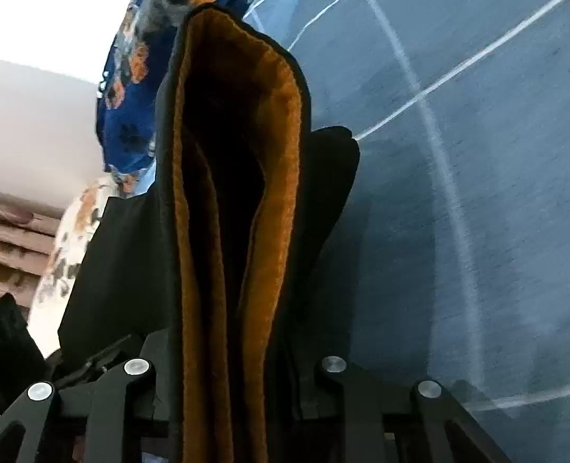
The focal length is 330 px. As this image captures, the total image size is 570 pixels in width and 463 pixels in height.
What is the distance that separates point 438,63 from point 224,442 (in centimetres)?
15.6

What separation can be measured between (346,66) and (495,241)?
12.5 cm

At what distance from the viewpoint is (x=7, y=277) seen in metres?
0.848

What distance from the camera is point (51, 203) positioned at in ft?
3.306

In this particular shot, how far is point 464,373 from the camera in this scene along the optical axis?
0.084m

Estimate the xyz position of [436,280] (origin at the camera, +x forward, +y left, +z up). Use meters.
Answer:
(0.103, -0.053, -0.017)

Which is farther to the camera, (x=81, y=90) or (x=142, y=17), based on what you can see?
(x=81, y=90)

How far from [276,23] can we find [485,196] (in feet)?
0.797

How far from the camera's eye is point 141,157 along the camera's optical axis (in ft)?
1.788

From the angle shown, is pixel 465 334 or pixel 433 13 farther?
pixel 433 13

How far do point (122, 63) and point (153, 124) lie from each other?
130 millimetres

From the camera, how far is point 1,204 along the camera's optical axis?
89.1 centimetres

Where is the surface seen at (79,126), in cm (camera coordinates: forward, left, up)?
(70.2, 53.6, 28.0)

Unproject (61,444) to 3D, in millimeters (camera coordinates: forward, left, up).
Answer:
(53, 52, -55)

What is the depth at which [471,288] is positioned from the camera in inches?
3.60

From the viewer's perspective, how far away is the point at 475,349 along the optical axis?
0.276 ft

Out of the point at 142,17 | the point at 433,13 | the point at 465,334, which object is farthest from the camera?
the point at 142,17

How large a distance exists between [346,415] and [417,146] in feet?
0.330

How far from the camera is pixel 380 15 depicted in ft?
0.476

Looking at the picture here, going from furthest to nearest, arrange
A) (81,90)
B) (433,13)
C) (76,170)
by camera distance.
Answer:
(76,170), (81,90), (433,13)

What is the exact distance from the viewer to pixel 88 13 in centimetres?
42.9

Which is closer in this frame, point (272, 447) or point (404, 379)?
point (272, 447)

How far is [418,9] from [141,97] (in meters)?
0.437
